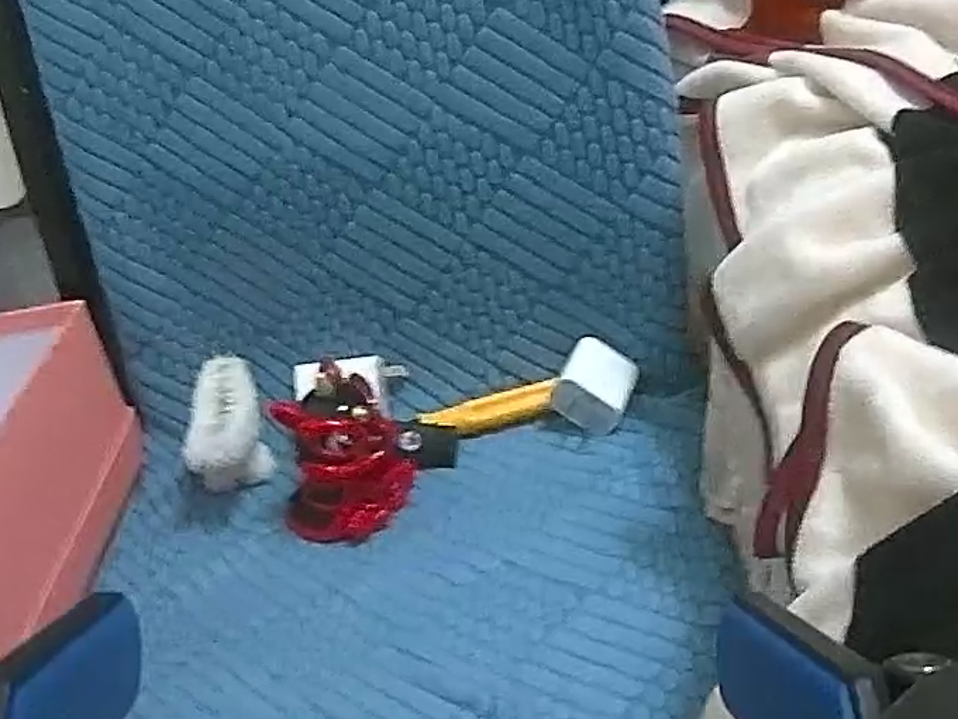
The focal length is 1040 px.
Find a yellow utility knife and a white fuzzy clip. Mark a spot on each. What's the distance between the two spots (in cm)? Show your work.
Yellow utility knife: at (483, 410), depth ≈ 62.6 cm
White fuzzy clip: at (220, 425), depth ≈ 62.8 cm
Gap across the image ≈ 16.1 cm
Depth gap = 62.8 − 62.6 = 0.2 cm
Straight-line distance = √(gap across the image² + depth gap²) = √(16.1² + 0.2²) = 16.1 cm
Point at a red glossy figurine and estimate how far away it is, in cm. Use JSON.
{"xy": [341, 465], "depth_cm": 58.4}
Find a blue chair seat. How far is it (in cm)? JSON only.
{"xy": [400, 656], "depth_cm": 51.5}
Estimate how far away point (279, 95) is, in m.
0.56
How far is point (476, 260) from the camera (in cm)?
58.4
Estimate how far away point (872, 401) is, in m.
0.31
